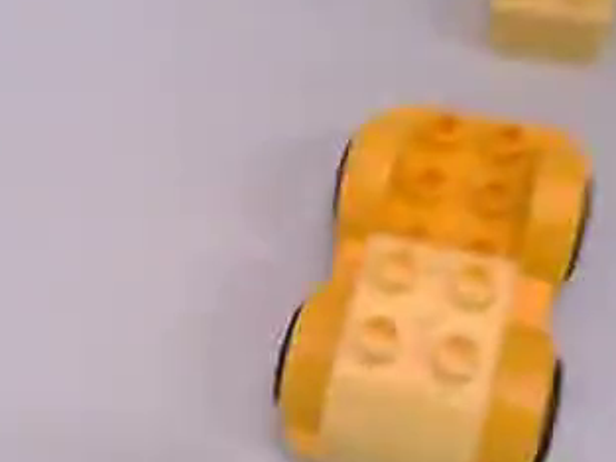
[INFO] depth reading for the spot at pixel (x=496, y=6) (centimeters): 22.3
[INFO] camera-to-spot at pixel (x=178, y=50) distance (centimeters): 24.8
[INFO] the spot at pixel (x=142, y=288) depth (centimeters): 21.1
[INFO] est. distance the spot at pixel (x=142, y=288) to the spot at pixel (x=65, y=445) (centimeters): 4.7
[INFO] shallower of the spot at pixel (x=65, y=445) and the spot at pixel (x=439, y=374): spot at pixel (x=439, y=374)
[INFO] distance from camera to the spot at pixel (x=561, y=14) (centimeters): 21.7
